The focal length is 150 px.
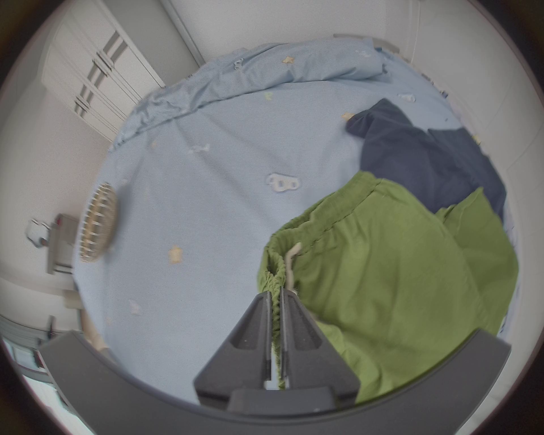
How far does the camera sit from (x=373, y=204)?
0.534ft

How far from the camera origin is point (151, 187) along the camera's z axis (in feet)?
1.044

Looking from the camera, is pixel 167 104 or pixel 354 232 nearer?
pixel 354 232

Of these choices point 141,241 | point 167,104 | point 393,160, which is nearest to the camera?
point 393,160

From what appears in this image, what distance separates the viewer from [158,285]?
22.5 cm

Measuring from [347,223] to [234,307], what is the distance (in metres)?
0.186

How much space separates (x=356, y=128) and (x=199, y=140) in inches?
13.62

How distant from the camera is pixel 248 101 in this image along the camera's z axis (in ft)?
1.075

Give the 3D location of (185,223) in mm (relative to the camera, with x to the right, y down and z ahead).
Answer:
(-159, 10, 249)

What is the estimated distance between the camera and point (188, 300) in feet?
0.665

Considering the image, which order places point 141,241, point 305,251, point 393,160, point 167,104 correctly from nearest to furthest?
point 305,251 < point 393,160 < point 141,241 < point 167,104

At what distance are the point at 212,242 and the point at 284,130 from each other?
0.799 ft

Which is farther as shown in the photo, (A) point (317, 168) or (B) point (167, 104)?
(B) point (167, 104)

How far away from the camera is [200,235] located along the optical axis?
23.3cm

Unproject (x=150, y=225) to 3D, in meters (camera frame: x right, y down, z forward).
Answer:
(-0.276, 0.016, 0.277)

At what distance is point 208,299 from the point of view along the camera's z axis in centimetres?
19.6

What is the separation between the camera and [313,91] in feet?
0.932

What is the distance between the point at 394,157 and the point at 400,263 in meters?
0.155

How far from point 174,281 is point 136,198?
29.3 centimetres

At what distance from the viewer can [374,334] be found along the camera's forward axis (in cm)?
11.5

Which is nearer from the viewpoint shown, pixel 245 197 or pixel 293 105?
pixel 245 197

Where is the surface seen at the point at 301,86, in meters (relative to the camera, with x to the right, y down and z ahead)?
(0.079, -0.343, 0.301)

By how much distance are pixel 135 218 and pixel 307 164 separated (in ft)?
1.421
